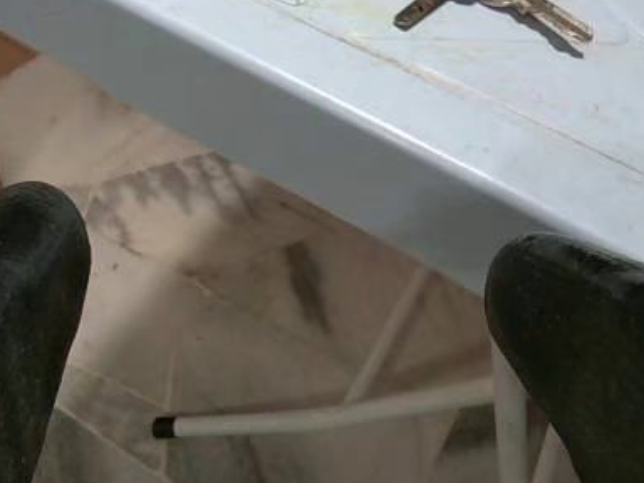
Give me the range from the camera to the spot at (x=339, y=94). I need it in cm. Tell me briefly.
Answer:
The estimated depth of the spot at (x=339, y=94) from the camera is 18.9 centimetres.
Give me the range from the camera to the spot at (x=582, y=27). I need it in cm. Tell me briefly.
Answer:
The estimated depth of the spot at (x=582, y=27) from the camera is 21.8 centimetres.
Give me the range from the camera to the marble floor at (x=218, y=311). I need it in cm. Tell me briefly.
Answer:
The estimated depth of the marble floor at (x=218, y=311) from the camera is 93.6 centimetres.
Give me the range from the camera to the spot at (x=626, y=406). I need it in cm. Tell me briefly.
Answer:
The estimated depth of the spot at (x=626, y=406) from the camera is 7.6 centimetres.
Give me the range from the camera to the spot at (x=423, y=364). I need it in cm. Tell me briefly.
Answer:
The estimated depth of the spot at (x=423, y=364) from the camera is 95.1 centimetres.
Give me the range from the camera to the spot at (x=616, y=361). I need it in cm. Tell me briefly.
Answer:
The estimated depth of the spot at (x=616, y=361) from the camera is 7.7 centimetres.
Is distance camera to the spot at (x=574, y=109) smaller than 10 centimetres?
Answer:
No
